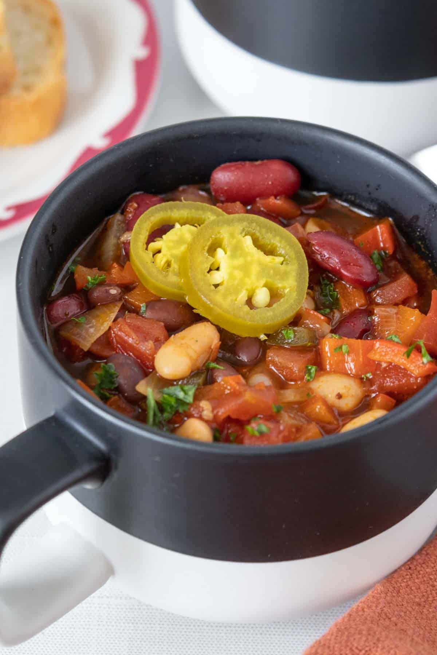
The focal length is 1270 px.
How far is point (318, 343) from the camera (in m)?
0.255
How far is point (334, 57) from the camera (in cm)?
31.2
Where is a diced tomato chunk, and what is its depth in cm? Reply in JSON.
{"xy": [237, 399], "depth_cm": 23.6}
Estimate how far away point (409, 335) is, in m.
0.253
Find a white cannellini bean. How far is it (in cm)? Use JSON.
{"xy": [187, 351], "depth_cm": 24.3}
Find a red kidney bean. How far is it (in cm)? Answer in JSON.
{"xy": [254, 180], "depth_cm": 27.8}
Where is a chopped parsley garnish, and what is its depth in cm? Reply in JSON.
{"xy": [169, 403], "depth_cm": 23.9}
